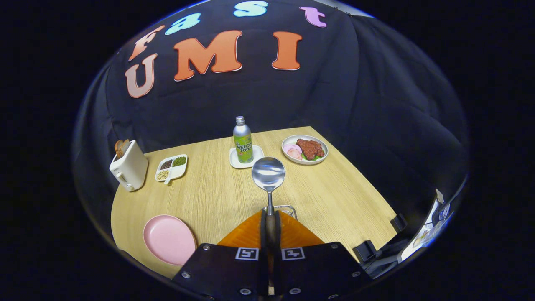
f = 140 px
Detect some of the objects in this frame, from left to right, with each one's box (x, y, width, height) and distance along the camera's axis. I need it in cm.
- white divided dish: [155, 154, 33, 30], 46.6 cm
- white divided dish: [229, 145, 36, 24], 58.2 cm
- green soda bottle: [233, 116, 21, 47], 44.4 cm
- bowl of food: [281, 135, 47, 30], 56.5 cm

